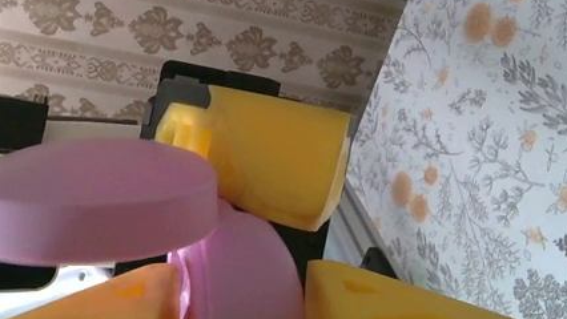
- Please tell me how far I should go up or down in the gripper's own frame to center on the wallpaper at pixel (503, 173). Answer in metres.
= 0.184 down
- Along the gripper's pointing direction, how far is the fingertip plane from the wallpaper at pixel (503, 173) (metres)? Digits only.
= 0.301
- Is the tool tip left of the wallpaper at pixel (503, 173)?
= yep
